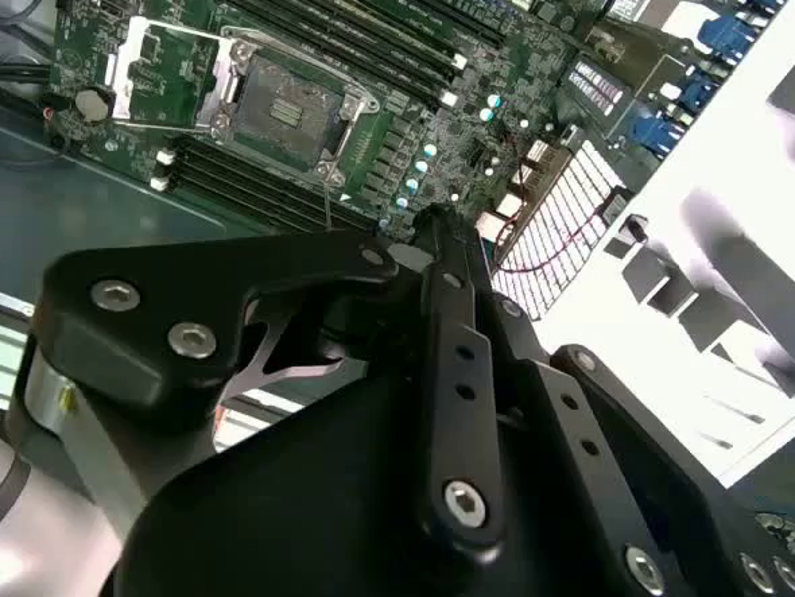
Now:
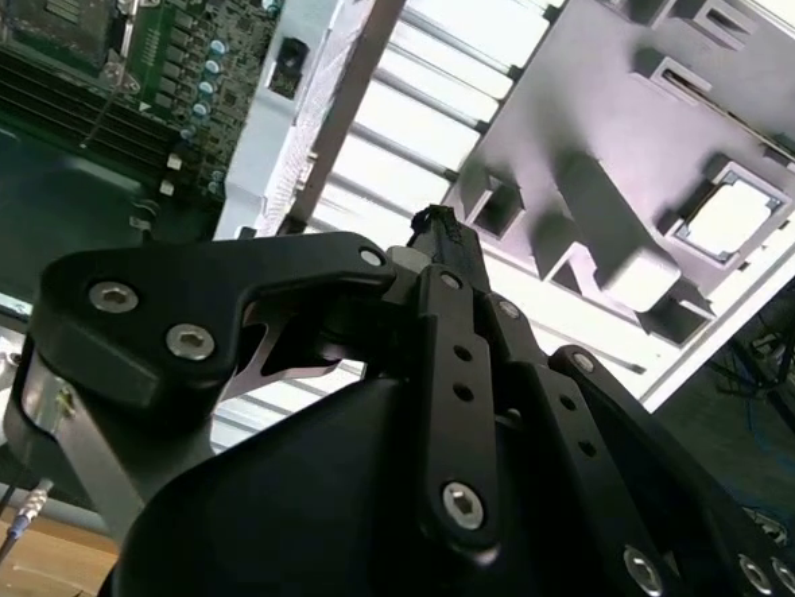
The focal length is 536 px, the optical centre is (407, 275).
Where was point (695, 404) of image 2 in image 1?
hidden
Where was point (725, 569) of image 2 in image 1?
on the gripper
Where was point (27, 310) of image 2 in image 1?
hidden
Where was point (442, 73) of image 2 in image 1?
hidden
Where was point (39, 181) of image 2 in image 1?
hidden
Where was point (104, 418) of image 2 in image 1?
on the gripper
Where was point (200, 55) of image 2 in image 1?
[407, 154]
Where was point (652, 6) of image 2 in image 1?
out of view
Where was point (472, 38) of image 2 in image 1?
hidden
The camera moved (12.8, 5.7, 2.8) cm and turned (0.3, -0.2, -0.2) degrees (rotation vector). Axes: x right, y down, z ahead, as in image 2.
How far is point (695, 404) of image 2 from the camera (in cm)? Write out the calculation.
Same point in image 1: hidden, so can't triangulate
Depth by eye: about 158.9 cm
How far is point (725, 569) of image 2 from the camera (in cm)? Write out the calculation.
Same point in image 1: it moves with the camera, so can't triangulate
Depth by eye: about 7.9 cm
